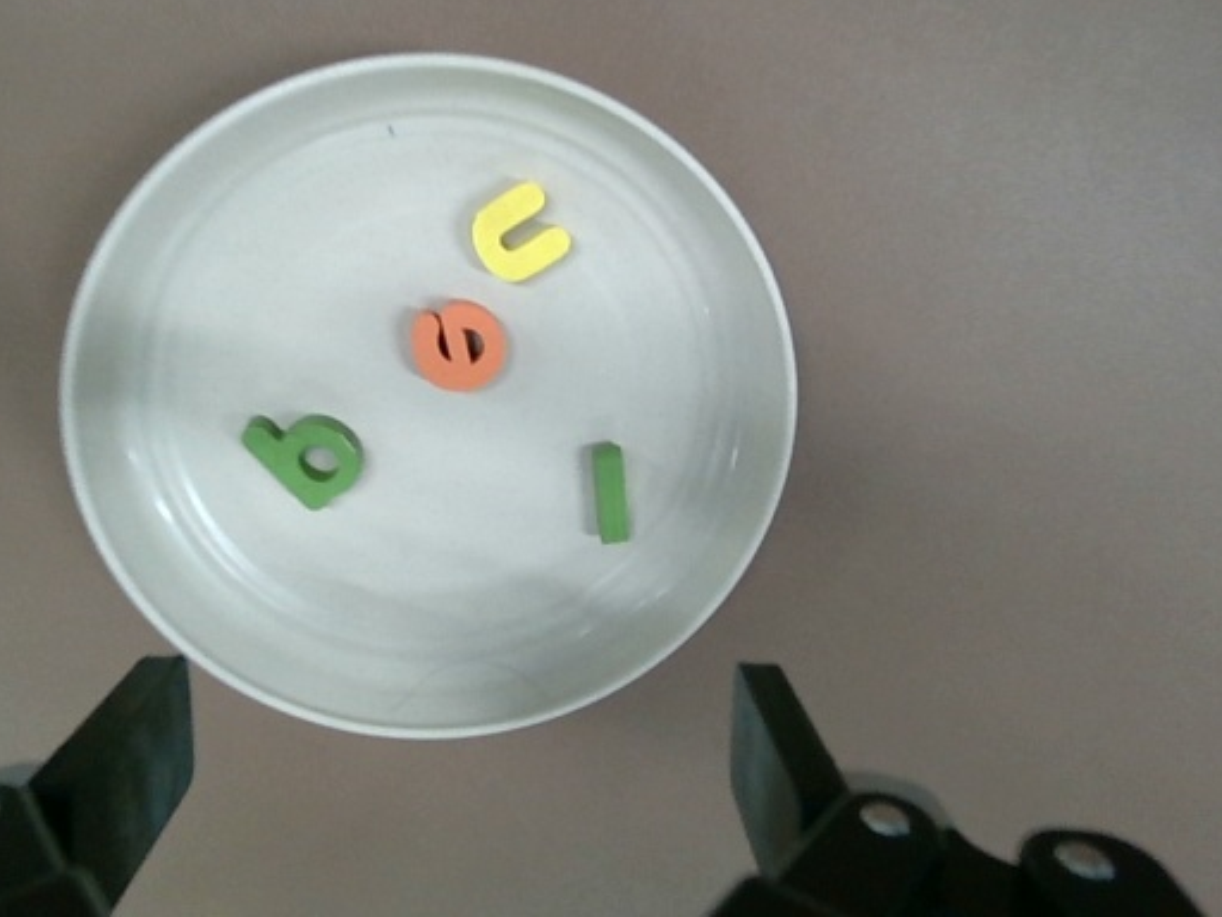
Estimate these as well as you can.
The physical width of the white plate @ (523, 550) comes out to 7.7 inches.
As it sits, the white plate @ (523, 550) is 1.0 inches tall.
